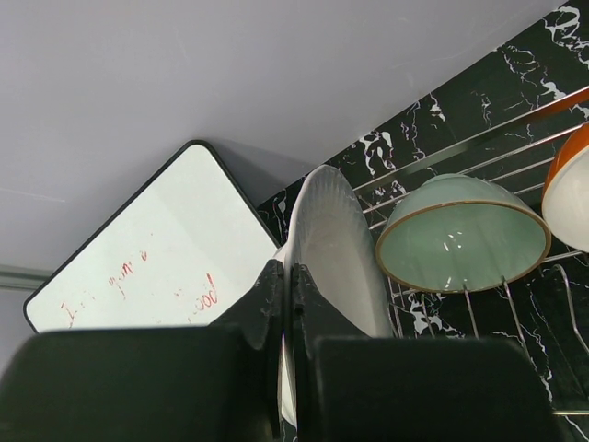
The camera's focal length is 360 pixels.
> How long would a straight line from the spot at <397, 154> to the spot at <198, 19> be in cm? Round it.
Approx. 26 centimetres.
> Range to the spot at <437, 199> in cm? Round it.
Approx. 24 centimetres.
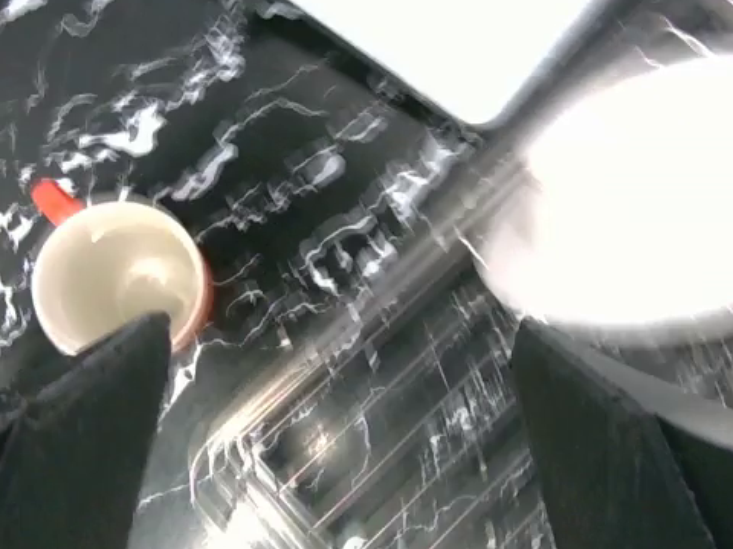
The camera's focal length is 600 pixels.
> How long would a straight line from the spot at <38, 154> to the spot at <422, 104> be in cm? Round it.
Approx. 27 centimetres.
> Range to the spot at <38, 154> in cm? Round it.
Approx. 39 centimetres.
